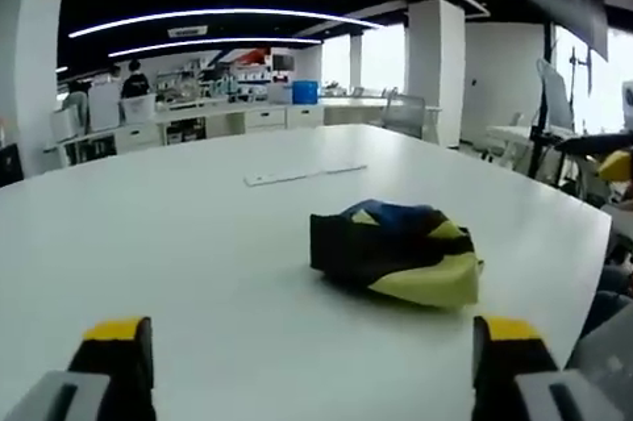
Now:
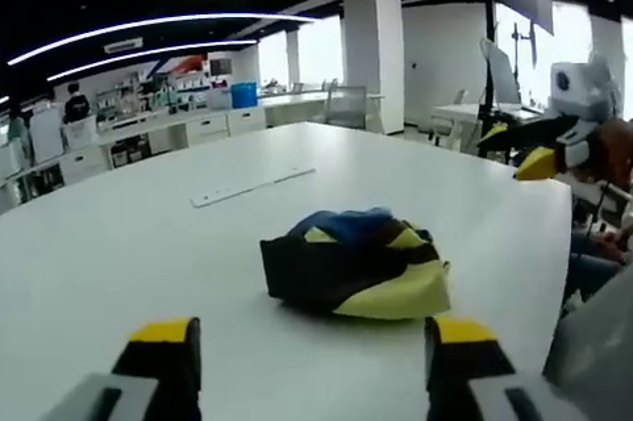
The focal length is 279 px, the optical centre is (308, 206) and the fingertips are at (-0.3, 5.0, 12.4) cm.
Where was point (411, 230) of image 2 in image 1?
[451, 223]
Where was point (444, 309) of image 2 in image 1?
[473, 302]
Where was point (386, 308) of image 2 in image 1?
[419, 292]
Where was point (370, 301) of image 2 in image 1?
[404, 283]
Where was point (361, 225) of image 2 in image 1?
[404, 213]
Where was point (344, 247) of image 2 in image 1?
[386, 231]
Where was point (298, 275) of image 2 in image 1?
[341, 250]
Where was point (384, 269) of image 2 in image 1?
[422, 256]
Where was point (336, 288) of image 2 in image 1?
[375, 267]
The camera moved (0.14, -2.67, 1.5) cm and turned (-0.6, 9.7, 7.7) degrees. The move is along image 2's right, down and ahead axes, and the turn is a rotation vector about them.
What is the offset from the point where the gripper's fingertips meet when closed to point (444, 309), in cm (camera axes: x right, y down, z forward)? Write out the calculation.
Same point in image 1: (473, 302)
Lens distortion: large, but it has little effect on this depth
Corrected for the turn = (473, 302) rotated by (0.6, -9.7, -7.7) degrees = (424, 273)
Shift in y = 273 - 309 = -36 px
Pixels from centre = 273 - 206 = 67 px
Depth = (focal length * move down - pixels from centre * move ahead) / shift = (279 * (-2.67) - 67 * 1.5) / (-36) = (-744.93 - 100.5) / (-36) = -845.43 / (-36) = 23.5 cm
Right of the camera ~ 13.2 cm
Down from the camera ~ 10.1 cm
From the fingertips = (right, down, depth) - fingertips = (13.2, 10.1, 23.5) - (-0.3, 5.0, 12.4) = (13.5, 5.1, 11.1) cm
Would the fingertips close on that exact spot? no
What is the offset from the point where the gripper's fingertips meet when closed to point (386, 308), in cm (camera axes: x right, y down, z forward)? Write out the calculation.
Same point in image 1: (419, 292)
Lens distortion: large, but it has little effect on this depth
Corrected for the turn = (419, 292) rotated by (0.6, -9.7, -7.7) degrees = (377, 273)
Shift in y = 273 - 308 = -35 px
Pixels from centre = 273 - 206 = 67 px
Depth = (focal length * move down - pixels from centre * move ahead) / shift = (279 * (-2.67) - 67 * 1.5) / (-35) = (-744.93 - 100.5) / (-35) = -845.43 / (-35) = 24.2 cm
Right of the camera ~ 7.2 cm
Down from the camera ~ 9.5 cm
From the fingertips = (right, down, depth) - fingertips = (7.2, 9.5, 24.2) - (-0.3, 5.0, 12.4) = (7.5, 4.5, 11.8) cm
Would the fingertips close on that exact spot? no
